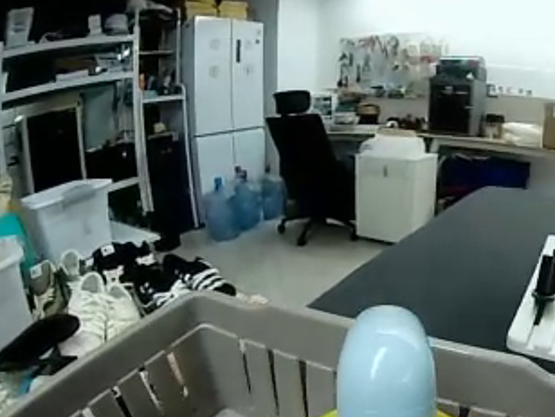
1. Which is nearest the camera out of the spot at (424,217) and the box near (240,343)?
box near (240,343)
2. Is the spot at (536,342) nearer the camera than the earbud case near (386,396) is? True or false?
false
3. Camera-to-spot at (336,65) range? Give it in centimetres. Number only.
387
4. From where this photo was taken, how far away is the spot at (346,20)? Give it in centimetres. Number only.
369
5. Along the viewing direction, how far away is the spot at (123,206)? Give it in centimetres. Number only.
295
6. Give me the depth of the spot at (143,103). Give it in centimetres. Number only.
294
